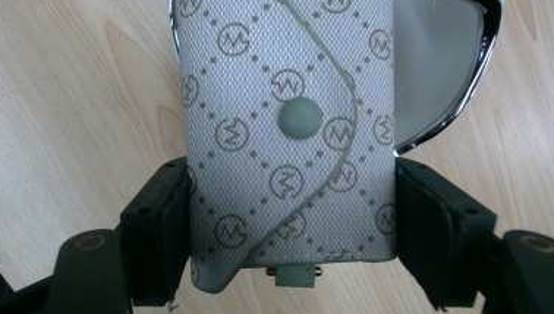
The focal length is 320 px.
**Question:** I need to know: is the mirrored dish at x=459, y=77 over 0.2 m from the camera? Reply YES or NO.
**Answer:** NO

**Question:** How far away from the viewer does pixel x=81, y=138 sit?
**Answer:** 0.19 m

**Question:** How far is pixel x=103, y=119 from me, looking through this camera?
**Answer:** 0.19 m

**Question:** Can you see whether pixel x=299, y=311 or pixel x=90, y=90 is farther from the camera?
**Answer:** pixel x=299, y=311

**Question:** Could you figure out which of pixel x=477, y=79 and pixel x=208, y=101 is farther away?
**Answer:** pixel x=477, y=79

